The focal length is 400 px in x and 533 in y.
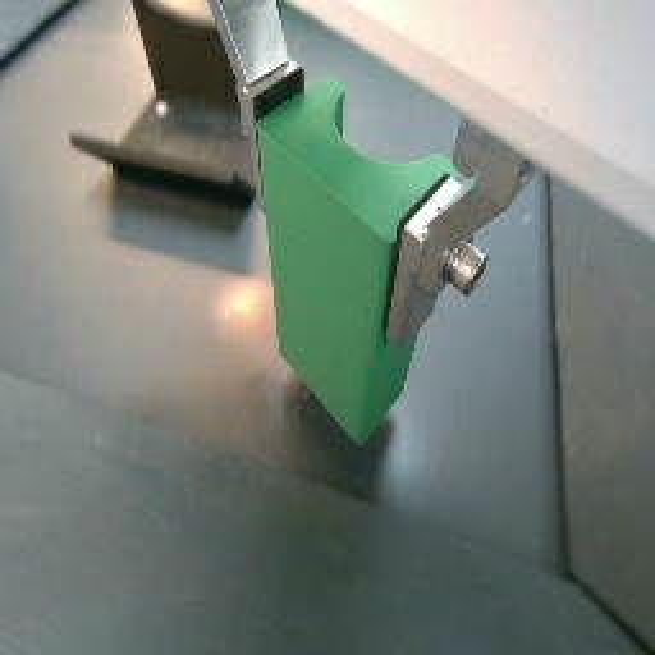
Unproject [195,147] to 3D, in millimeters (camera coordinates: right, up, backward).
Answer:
(-97, 106, -312)

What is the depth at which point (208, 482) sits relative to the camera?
173mm

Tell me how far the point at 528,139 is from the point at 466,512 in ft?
0.517

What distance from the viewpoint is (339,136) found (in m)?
0.133

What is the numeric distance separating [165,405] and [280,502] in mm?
87

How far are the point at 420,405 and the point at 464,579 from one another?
0.076 meters

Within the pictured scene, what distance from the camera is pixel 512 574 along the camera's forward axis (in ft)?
0.537

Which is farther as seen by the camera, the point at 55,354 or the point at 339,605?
the point at 55,354

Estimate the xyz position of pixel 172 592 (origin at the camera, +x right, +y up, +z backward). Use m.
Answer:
(-0.045, -0.060, -0.121)

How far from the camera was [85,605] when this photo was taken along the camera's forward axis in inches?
4.37

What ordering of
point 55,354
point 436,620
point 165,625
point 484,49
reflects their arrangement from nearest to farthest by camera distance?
point 484,49, point 165,625, point 436,620, point 55,354

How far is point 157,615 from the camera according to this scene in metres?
0.113

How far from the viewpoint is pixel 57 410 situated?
0.194 meters

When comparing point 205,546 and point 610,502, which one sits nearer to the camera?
point 205,546

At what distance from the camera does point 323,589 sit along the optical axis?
0.441ft

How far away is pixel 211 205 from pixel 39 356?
0.429 ft

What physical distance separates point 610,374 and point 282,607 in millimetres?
175

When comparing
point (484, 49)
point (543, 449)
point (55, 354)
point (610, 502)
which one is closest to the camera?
point (484, 49)

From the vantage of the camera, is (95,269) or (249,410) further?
(95,269)

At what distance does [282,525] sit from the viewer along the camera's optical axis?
0.521ft

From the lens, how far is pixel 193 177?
261 millimetres

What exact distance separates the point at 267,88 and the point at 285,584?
0.411ft

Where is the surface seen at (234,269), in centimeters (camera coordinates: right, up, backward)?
(-5.7, 2.9, -26.4)
